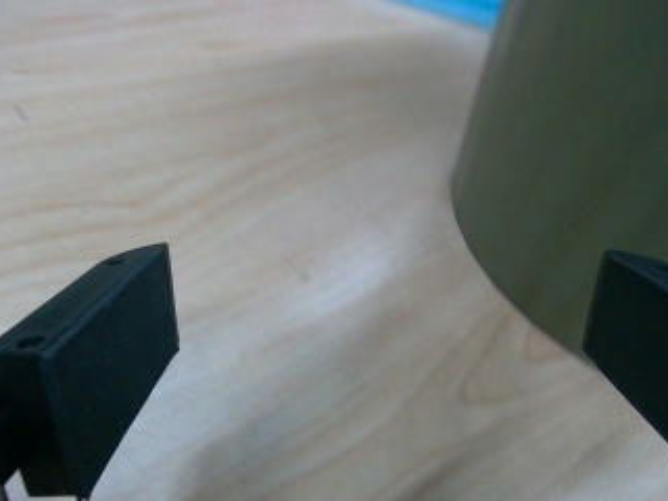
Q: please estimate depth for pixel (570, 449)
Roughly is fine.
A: 12 cm
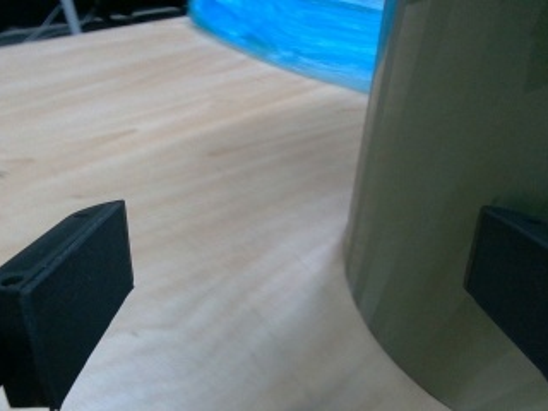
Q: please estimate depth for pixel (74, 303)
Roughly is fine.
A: 7 cm
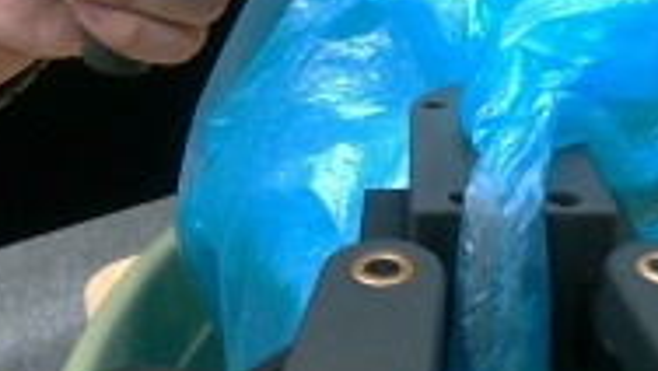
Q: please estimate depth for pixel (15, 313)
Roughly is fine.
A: 154 cm
